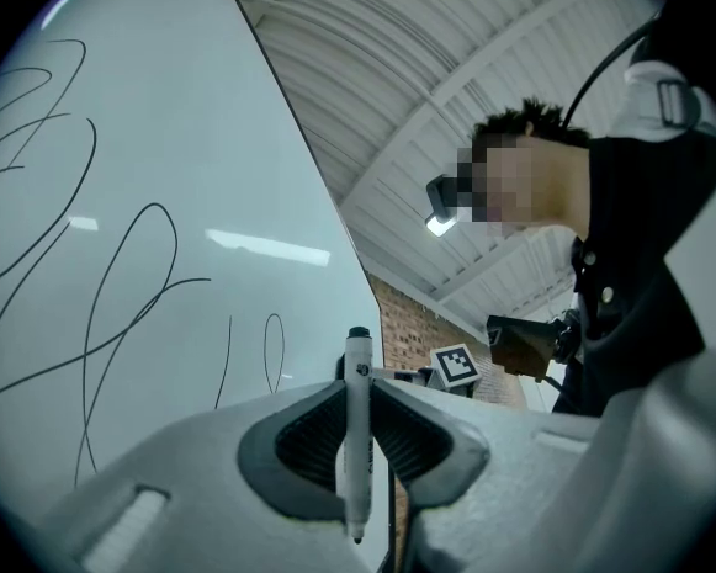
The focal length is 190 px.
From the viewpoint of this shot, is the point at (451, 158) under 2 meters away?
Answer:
yes
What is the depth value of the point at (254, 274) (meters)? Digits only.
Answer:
0.162
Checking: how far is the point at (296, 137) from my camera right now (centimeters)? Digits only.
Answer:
31.8
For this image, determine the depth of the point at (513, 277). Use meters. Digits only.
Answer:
2.362
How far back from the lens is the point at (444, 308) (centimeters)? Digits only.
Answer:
255.4
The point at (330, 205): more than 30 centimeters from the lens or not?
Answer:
yes
